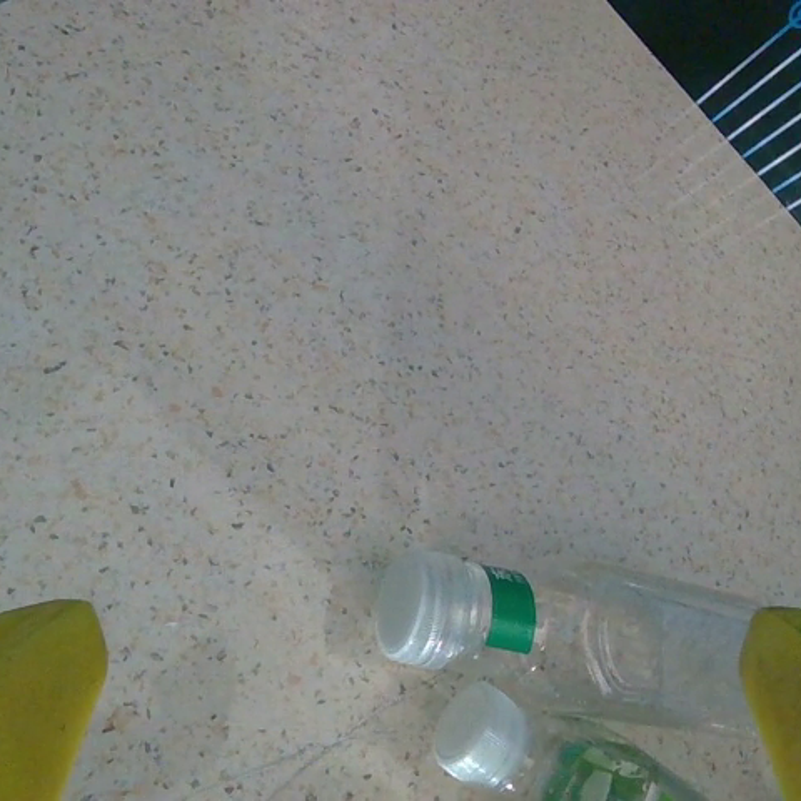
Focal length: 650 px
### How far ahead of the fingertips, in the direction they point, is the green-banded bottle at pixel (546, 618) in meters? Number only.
0.107

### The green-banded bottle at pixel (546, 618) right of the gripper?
Yes

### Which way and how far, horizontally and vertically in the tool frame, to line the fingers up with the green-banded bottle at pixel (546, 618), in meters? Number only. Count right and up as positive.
(0.046, -0.105)

